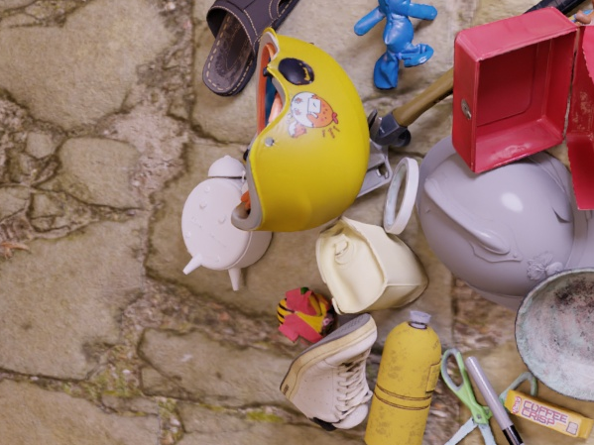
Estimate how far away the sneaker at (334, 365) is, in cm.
108.8
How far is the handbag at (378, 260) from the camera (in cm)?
108.5
